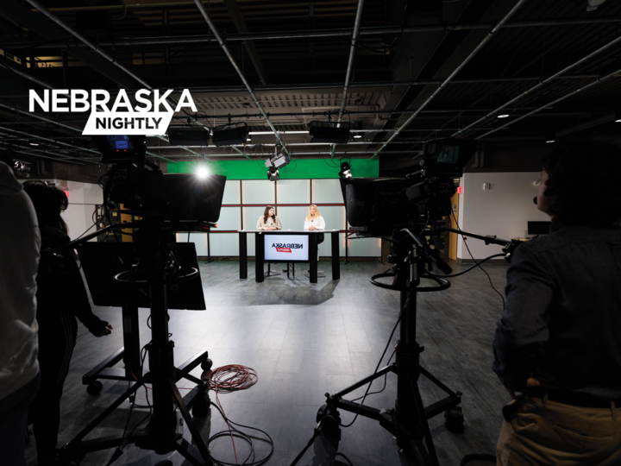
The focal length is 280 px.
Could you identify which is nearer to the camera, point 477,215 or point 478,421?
point 478,421

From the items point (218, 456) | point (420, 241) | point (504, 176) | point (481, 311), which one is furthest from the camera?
point (504, 176)

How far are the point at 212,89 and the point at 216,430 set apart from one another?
4316 millimetres

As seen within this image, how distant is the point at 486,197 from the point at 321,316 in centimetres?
591

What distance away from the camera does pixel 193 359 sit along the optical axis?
2.19 meters

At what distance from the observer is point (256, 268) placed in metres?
5.58

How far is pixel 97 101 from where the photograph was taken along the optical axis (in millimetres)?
4609

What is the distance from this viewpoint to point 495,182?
7.17m

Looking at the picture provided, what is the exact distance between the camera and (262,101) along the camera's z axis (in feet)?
18.2

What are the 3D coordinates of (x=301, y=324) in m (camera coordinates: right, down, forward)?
(-0.11, 1.09, 3.42)

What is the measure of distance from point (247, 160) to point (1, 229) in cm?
839

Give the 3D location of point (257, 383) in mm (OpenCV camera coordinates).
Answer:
(-411, 1166, 2205)

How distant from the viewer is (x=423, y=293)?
4.58 metres

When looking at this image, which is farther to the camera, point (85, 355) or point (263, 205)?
point (263, 205)

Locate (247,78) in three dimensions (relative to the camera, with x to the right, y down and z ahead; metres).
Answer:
(-1.03, -2.51, 4.62)

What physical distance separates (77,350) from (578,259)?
3.81 meters

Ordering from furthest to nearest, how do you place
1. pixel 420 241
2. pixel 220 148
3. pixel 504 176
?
pixel 220 148
pixel 504 176
pixel 420 241

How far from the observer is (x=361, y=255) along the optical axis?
821 cm

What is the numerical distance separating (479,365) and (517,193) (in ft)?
20.9

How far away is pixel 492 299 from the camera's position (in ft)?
14.4

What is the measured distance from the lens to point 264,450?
5.22ft

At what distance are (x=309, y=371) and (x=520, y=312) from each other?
2.01 metres

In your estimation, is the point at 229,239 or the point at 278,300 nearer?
the point at 278,300
